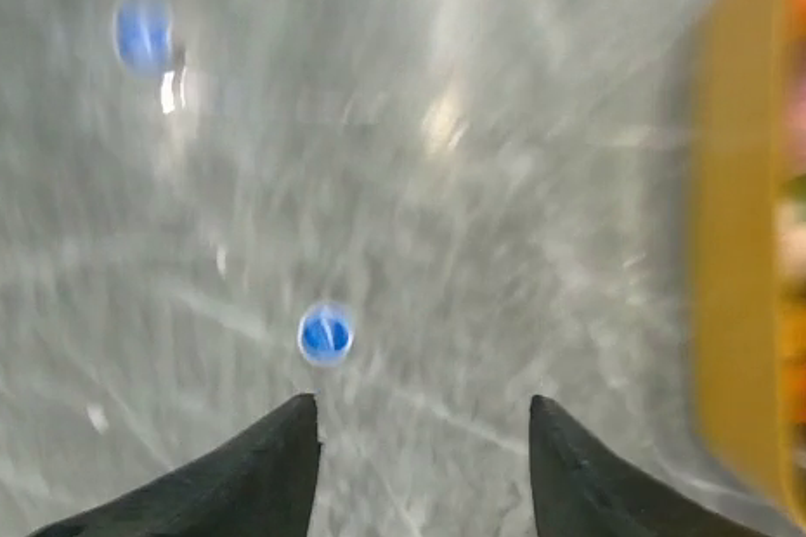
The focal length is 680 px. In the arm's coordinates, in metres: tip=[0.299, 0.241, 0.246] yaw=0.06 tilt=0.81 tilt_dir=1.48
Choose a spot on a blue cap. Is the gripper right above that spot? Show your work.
Blue cap: at (325, 336)
Going straight down, the gripper lands at: (378, 333)
Offset right in the picture ~ -0.028 m
Offset up in the picture ~ -0.001 m
Picture right, in the arm's axes = (cos(yaw), sin(yaw)) = (cos(0.06), sin(0.06)) = (0.998, 0.060)
Picture up, in the arm's axes = (-sin(yaw), cos(yaw)) = (-0.060, 0.998)
Move = offset right * picture right + offset up * picture up = -0.028 * (0.998, 0.060) + (-0.001) * (-0.060, 0.998) = (-0.028, -0.003) m
Goal = tip + move = (0.299, 0.241) + (-0.028, -0.003) = (0.271, 0.238) m
Length of the move = sqrt((-0.028)**2 + (-0.003)**2) = 0.028 m
Lined up (within 0.02 m)? 0.028 >= 0.02, so no
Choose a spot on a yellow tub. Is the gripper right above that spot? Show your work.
Yellow tub: at (753, 37)
Going straight down, the gripper lands at: (378, 333)
Offset right in the picture ~ 0.164 m
Offset up in the picture ~ 0.136 m
Picture right, in the arm's axes = (cos(yaw), sin(yaw)) = (cos(0.06), sin(0.06)) = (0.998, 0.060)
Picture up, in the arm's axes = (-sin(yaw), cos(yaw)) = (-0.060, 0.998)
Move = offset right * picture right + offset up * picture up = 0.164 * (0.998, 0.060) + 0.136 * (-0.060, 0.998) = (0.156, 0.146) m
Goal = tip + move = (0.299, 0.241) + (0.156, 0.146) = (0.455, 0.387) m
Length of the move = sqrt(0.156**2 + 0.146**2) = 0.214 m
Lined up (within 0.02 m)? 0.214 >= 0.02, so no
